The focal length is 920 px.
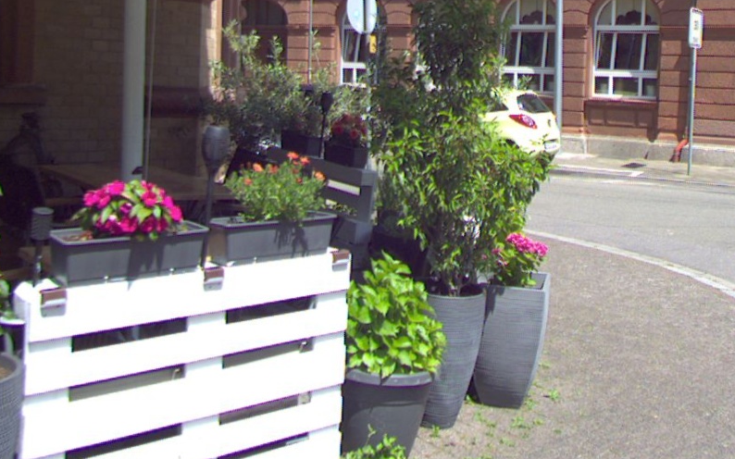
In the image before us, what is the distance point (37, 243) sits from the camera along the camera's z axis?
6265 millimetres

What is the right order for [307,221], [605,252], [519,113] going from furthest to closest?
1. [519,113]
2. [605,252]
3. [307,221]

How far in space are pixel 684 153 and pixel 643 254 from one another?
34.6ft

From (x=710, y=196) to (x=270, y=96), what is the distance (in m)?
8.29

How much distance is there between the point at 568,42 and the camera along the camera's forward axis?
19.8 metres

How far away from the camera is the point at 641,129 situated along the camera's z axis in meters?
19.3

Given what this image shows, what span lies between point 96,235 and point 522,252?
4.57 metres

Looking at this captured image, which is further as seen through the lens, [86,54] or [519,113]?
[519,113]

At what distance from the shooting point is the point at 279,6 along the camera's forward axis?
24.6m

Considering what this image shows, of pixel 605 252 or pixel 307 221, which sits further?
pixel 605 252

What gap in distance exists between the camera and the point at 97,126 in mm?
6439

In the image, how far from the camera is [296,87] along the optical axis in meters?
7.24

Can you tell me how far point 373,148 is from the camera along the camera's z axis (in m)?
3.98

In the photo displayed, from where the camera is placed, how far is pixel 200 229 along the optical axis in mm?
6516

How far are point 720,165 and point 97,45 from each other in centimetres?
1424

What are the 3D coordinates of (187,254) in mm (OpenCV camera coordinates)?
(-1313, 163, 6868)

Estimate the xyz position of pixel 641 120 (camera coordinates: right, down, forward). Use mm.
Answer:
(5870, -2225, 19251)

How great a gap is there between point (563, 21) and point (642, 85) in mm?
2154

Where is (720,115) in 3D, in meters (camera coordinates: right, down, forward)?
(7.09, -2.19, 18.04)

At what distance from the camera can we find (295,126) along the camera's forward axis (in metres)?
6.73

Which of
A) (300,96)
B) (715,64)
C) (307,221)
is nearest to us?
(307,221)

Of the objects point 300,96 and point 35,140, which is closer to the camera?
point 35,140

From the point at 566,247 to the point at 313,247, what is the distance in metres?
3.22
